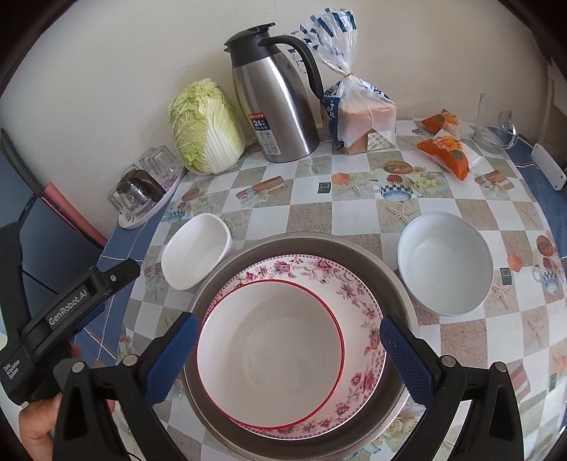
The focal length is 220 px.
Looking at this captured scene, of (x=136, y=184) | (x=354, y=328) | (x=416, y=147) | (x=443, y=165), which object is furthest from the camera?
(x=136, y=184)

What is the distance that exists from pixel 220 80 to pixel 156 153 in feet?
0.865

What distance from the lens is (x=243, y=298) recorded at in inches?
7.14

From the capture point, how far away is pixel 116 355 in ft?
0.966

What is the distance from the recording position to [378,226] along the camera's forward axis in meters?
0.277

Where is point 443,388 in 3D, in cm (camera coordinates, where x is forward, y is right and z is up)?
(4.8, 5.3, -4.7)

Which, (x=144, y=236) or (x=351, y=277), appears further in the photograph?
(x=144, y=236)

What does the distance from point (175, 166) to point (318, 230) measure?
0.487 meters

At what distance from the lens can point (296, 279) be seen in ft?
0.770

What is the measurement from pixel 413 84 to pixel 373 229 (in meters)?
0.382

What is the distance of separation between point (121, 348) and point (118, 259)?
0.249 metres

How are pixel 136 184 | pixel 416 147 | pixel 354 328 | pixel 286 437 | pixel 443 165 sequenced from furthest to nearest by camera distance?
pixel 136 184
pixel 416 147
pixel 443 165
pixel 354 328
pixel 286 437

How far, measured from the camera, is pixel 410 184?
0.966 feet

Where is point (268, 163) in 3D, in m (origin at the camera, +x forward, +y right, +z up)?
(0.434, -0.040, 0.184)

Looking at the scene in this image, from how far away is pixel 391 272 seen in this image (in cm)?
18.5

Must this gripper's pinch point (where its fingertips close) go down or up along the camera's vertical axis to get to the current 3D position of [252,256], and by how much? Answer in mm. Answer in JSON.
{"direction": "up", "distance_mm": 30}

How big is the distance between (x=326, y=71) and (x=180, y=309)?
0.479 meters

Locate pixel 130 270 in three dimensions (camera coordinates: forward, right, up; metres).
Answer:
(0.150, -0.134, -0.017)

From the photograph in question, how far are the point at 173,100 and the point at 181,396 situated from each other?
0.527 meters

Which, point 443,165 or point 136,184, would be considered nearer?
point 443,165

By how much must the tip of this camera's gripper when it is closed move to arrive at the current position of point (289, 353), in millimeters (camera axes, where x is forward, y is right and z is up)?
(71, 1, -66)

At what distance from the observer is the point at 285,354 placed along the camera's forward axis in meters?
0.200

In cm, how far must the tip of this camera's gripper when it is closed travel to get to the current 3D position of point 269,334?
10.0

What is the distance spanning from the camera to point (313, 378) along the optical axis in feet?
0.590

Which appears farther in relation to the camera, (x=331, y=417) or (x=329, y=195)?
(x=329, y=195)

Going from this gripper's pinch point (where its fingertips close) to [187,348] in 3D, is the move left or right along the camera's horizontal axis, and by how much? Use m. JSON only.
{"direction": "left", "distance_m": 0.049}

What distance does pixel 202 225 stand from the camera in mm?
312
